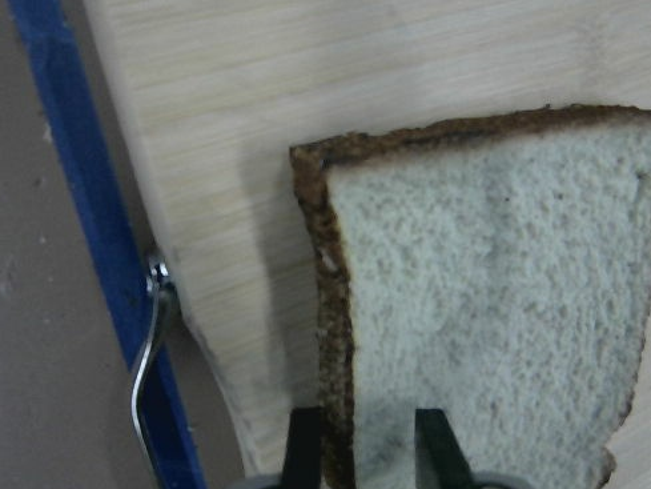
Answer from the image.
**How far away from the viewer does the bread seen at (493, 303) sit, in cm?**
15.9 centimeters.

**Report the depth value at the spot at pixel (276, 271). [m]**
0.144 meters.

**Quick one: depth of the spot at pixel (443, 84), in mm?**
150 millimeters.

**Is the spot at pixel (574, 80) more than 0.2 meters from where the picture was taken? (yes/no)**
No.

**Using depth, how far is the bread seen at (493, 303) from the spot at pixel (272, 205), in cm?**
6.3 centimeters.

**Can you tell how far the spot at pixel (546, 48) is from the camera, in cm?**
16.1 centimeters.

